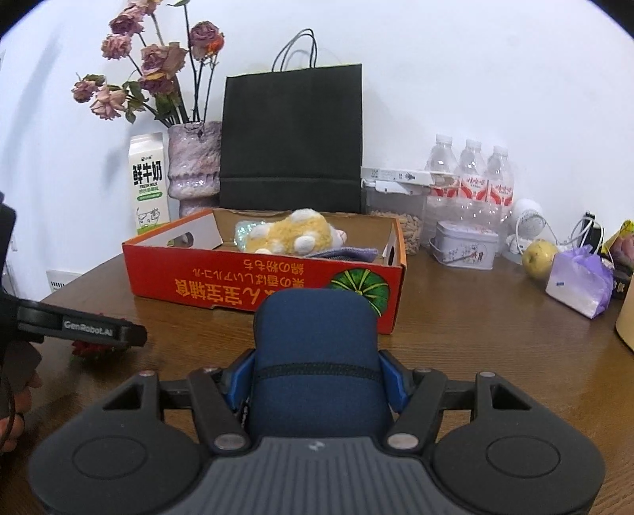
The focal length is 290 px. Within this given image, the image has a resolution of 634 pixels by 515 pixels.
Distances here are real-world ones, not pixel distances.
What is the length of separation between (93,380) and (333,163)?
0.439 metres

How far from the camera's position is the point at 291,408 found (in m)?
0.102

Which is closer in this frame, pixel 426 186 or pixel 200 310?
pixel 200 310

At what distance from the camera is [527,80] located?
39.0 centimetres

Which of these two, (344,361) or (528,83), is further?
(528,83)

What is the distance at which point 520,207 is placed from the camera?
0.469 meters

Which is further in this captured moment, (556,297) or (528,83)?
(528,83)

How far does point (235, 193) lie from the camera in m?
0.500

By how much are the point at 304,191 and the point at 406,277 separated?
218mm

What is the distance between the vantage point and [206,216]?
1.595 ft

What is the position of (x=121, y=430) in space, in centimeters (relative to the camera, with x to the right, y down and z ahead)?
(-4.5, 3.3, 5.0)

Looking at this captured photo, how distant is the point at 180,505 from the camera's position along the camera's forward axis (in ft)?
0.114

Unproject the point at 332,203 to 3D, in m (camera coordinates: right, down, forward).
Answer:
(0.024, -0.136, 0.474)

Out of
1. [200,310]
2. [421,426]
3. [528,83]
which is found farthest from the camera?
[528,83]

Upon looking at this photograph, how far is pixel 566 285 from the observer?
0.322 meters

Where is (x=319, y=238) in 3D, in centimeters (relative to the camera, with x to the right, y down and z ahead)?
(0.2, -5.1, 32.0)

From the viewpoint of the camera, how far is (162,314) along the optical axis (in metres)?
0.298

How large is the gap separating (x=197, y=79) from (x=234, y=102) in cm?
8.5

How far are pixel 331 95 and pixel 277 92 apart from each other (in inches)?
3.73

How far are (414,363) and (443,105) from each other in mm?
512

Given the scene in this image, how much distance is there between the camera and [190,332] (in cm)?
27.0

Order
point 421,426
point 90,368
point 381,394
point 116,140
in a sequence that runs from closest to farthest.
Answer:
point 421,426, point 381,394, point 90,368, point 116,140

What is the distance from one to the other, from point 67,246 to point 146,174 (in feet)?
2.184
